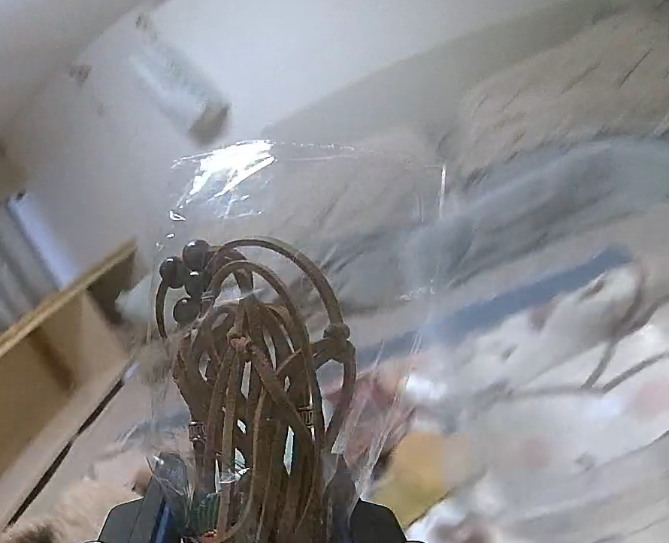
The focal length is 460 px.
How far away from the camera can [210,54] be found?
119.4 cm

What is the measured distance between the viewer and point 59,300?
40.19 inches

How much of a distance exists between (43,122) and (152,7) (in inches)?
20.98

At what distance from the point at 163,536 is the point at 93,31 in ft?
4.787

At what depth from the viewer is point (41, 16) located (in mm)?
862

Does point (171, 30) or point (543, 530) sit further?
point (171, 30)

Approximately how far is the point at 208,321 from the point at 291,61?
1257mm

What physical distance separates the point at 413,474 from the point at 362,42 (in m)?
1.117

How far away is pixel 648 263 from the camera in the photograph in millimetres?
471

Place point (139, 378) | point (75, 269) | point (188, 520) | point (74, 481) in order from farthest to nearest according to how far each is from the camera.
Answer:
1. point (75, 269)
2. point (139, 378)
3. point (74, 481)
4. point (188, 520)

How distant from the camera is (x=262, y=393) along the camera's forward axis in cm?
8.2

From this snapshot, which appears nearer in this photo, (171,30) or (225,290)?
(225,290)

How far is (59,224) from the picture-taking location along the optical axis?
1.411 meters

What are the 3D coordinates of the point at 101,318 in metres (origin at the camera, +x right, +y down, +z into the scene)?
(-0.625, 0.113, 1.140)

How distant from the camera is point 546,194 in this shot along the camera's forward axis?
76.5 cm

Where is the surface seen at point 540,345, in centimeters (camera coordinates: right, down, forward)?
(24.6, 7.7, 51.0)

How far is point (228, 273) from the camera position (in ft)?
0.301

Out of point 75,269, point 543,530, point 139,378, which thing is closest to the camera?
point 543,530

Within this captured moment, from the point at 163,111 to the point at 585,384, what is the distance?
1.269 metres

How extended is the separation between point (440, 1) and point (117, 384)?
135.0 centimetres

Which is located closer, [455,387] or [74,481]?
[455,387]

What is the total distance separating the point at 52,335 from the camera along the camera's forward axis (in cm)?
116.6

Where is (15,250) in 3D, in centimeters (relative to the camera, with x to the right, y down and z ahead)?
(-101.3, -10.6, 124.7)
